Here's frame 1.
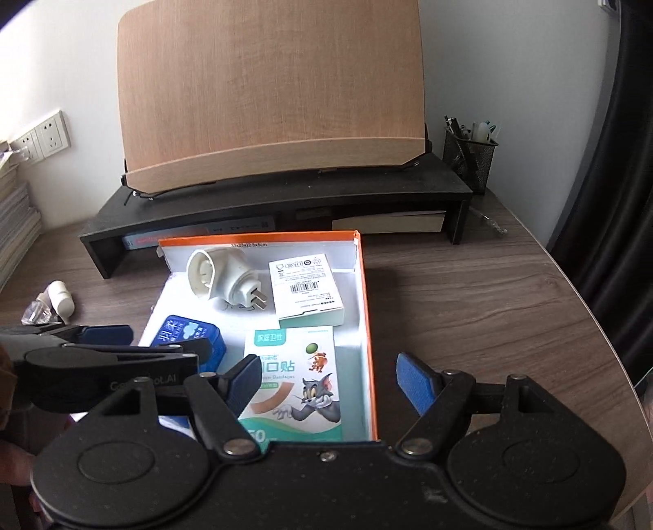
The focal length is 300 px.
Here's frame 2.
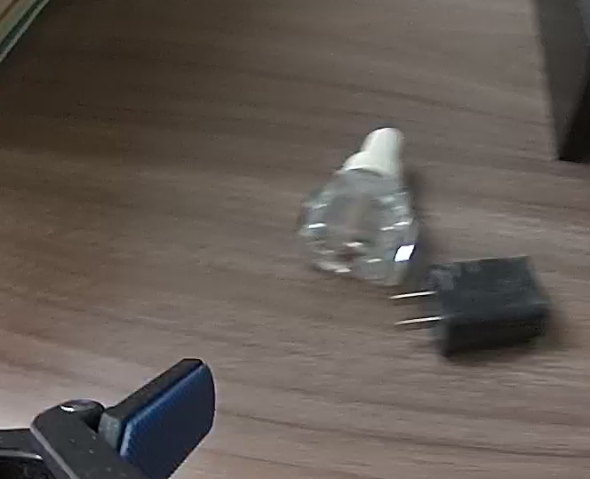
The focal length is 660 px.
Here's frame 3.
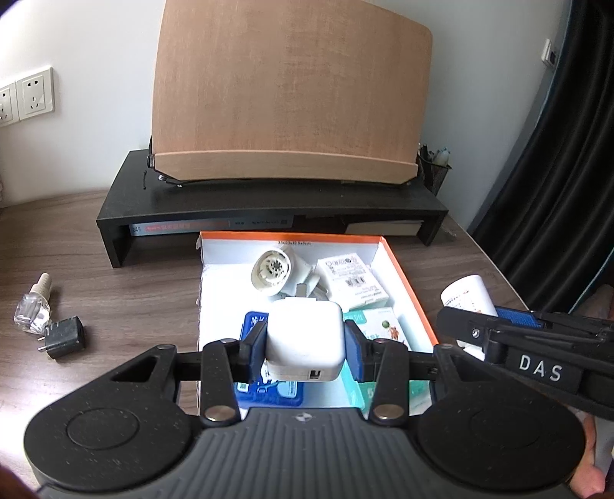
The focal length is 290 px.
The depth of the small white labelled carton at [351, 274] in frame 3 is 33.3 centimeters.
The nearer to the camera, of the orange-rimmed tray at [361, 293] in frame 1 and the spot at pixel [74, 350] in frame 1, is the spot at pixel [74, 350] in frame 1.
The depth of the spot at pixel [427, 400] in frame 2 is 25.1 centimeters.
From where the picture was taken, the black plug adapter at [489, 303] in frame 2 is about 25.3 centimeters away.
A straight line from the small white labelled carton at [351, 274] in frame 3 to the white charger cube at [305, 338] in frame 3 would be 20.5 centimeters long.
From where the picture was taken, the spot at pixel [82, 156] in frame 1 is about 40.1 centimeters away.
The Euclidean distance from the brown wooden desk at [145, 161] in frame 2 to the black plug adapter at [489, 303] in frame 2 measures 18.7 centimeters.
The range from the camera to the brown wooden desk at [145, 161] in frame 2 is 33.6 centimeters.
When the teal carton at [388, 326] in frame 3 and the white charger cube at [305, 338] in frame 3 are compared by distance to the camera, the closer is the white charger cube.
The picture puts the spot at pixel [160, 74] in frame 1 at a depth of 26.3 centimeters.
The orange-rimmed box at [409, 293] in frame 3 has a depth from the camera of 30.2 centimeters.
